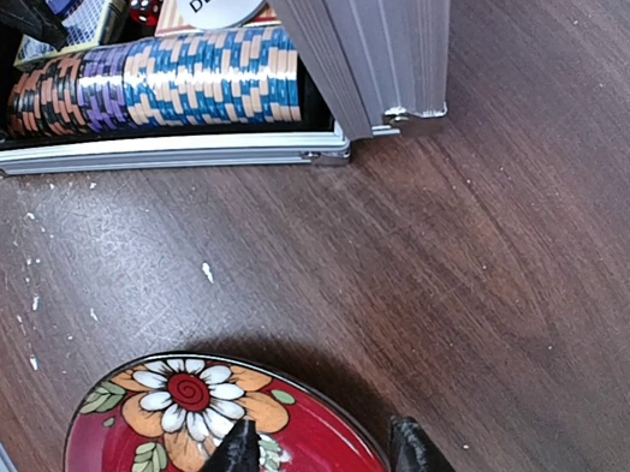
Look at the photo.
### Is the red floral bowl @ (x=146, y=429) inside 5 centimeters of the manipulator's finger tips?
no

